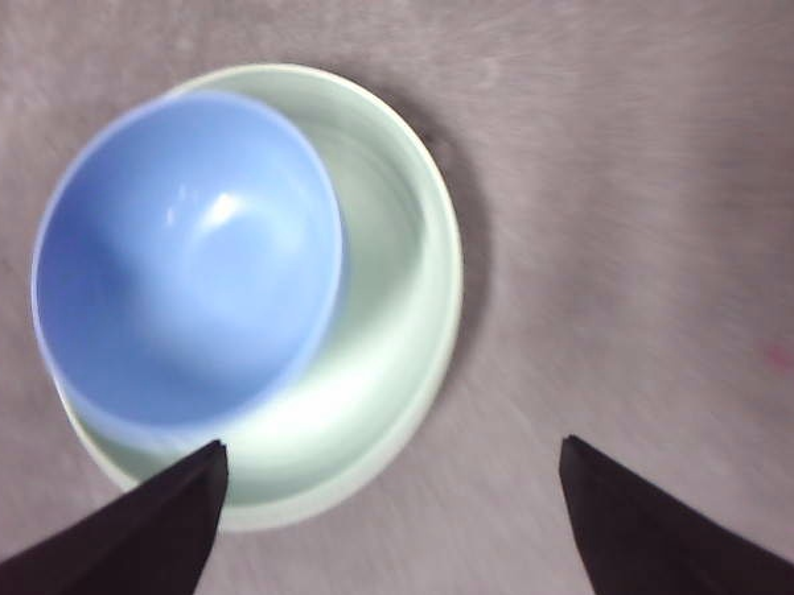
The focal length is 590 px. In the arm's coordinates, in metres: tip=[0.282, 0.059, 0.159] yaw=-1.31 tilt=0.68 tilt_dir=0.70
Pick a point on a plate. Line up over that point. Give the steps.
Plate: pixel (397, 264)
Spot straight below the gripper: (497, 458)
Gap right in the image: about -0.041 m
Gap up in the image: about 0.086 m
Image right, in the arm's axes = (cos(yaw), sin(yaw)) = (cos(-1.31), sin(-1.31)) = (0.258, -0.966)
Image up, in the arm's axes = (-sin(yaw), cos(yaw)) = (0.966, 0.258)
Move = gap right * image right + gap up * image up = -0.041 * (0.258, -0.966) + 0.086 * (0.966, 0.258) = (0.072, 0.062) m
Goal = tip + move = (0.282, 0.059) + (0.072, 0.062) = (0.354, 0.121) m
Length of the move = sqrt(0.072^2 + 0.062^2) = 0.095 m
Already lined up (within 0.02 m)? 0.095 >= 0.02, so no
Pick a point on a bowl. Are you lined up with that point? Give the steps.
Bowl: pixel (186, 264)
Spot straight below the gripper: (497, 458)
Gap right in the image: about -0.151 m
Gap up in the image: about 0.093 m
Image right, in the arm's axes = (cos(yaw), sin(yaw)) = (cos(-1.31), sin(-1.31)) = (0.258, -0.966)
Image up, in the arm's axes = (-sin(yaw), cos(yaw)) = (0.966, 0.258)
Move = gap right * image right + gap up * image up = -0.151 * (0.258, -0.966) + 0.093 * (0.966, 0.258) = (0.051, 0.170) m
Goal = tip + move = (0.282, 0.059) + (0.051, 0.170) = (0.333, 0.229) m
Length of the move = sqrt(0.051^2 + 0.170^2) = 0.177 m
Lined up (within 0.02 m)? 0.177 >= 0.02, so no
